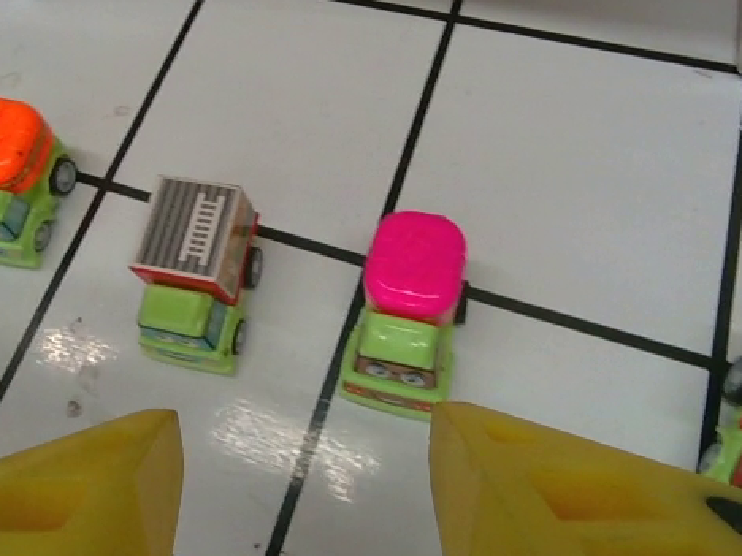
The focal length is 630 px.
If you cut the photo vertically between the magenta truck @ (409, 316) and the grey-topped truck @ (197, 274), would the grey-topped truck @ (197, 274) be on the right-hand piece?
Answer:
no
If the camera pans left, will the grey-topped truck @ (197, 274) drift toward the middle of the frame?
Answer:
yes
